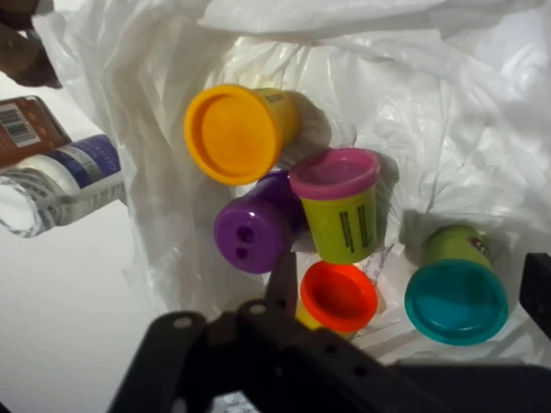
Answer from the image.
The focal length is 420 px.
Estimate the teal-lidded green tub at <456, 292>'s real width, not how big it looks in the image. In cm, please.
5.0 cm
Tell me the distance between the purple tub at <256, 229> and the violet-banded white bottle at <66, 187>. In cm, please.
12.3 cm
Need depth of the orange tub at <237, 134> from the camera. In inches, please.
8.5 in
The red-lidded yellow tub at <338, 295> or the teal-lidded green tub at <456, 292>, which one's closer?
the teal-lidded green tub
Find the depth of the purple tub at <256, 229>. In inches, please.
9.0 in
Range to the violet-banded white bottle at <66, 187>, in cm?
25.3 cm
